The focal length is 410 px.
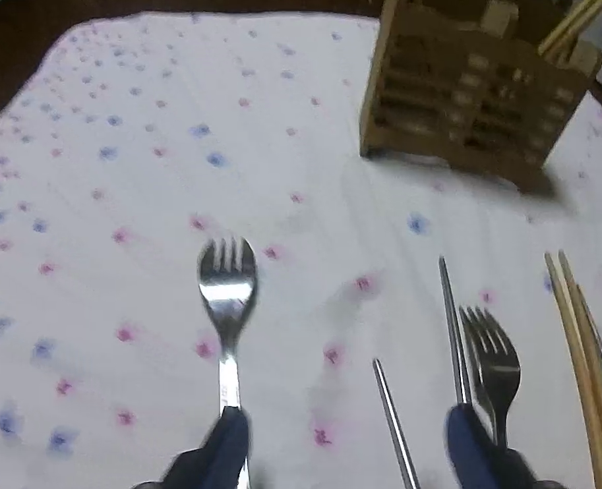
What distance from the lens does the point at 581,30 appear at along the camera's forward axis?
21.9 centimetres

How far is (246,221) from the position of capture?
9.76 inches

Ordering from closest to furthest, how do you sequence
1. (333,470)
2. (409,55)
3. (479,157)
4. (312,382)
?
(333,470), (312,382), (409,55), (479,157)

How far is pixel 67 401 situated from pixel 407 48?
27.0cm

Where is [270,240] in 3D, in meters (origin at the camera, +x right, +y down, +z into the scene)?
(-0.018, -0.003, 0.239)

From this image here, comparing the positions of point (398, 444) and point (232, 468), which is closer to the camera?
point (232, 468)

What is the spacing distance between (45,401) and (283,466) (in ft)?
0.40

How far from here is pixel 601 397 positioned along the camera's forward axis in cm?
17.9

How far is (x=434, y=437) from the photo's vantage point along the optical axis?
0.547ft

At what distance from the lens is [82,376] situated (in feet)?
0.56

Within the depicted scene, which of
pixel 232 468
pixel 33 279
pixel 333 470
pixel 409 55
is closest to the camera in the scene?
pixel 232 468

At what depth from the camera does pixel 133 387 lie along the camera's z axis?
17.1cm

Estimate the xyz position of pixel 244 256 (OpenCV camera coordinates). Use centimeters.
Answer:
(-3.2, 0.6, 22.8)

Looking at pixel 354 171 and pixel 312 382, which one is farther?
pixel 354 171

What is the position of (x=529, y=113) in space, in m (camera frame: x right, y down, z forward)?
(0.156, -0.099, 0.245)

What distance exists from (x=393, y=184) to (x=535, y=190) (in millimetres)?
142

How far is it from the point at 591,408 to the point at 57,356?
296 mm

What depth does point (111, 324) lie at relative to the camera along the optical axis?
0.19m

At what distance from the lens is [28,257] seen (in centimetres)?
21.5

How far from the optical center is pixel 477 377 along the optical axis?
0.19 m

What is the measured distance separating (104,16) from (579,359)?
4.678 ft

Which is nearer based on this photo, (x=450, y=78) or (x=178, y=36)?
(x=450, y=78)

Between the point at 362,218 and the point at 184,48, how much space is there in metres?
0.33
